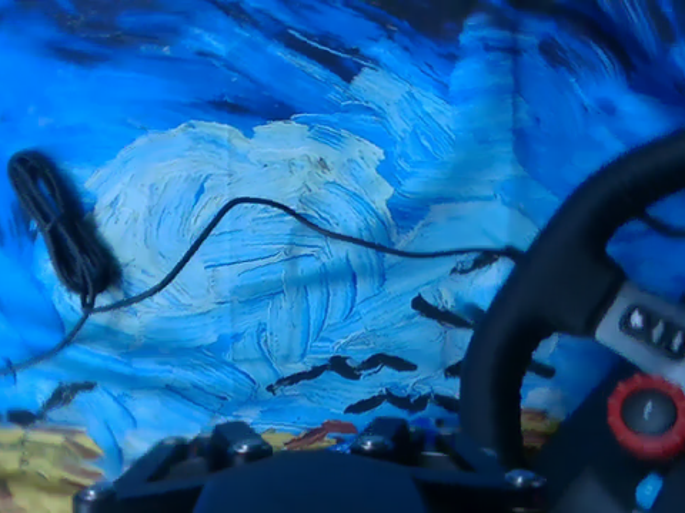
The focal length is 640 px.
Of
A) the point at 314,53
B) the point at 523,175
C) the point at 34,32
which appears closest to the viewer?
the point at 34,32

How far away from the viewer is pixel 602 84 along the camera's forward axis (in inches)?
17.21

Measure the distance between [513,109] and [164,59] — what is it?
22.1cm

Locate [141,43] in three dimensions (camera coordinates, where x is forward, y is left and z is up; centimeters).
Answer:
(36.6, 11.5, 12.2)

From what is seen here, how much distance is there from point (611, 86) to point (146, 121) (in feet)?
1.00

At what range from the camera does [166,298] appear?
379mm

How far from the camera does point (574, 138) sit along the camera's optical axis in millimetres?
435

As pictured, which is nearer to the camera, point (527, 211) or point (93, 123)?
point (93, 123)

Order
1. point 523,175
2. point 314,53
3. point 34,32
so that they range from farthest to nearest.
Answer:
point 523,175
point 314,53
point 34,32

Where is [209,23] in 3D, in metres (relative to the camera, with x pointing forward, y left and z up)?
(0.375, 0.078, 0.136)

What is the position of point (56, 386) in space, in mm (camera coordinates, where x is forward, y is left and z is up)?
(367, 164, -75)

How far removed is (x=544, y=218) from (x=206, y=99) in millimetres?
233

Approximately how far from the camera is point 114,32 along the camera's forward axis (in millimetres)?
361

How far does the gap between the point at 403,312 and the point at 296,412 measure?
9.3cm

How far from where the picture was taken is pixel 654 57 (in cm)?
44.5

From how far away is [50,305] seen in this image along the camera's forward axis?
0.36 metres

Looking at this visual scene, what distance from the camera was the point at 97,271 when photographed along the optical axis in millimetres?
368

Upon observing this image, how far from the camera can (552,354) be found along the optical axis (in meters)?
0.45

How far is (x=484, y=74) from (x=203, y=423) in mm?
282

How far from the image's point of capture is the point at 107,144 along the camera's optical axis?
1.197 feet

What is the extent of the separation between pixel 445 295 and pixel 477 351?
87 mm

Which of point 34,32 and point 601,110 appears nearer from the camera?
point 34,32
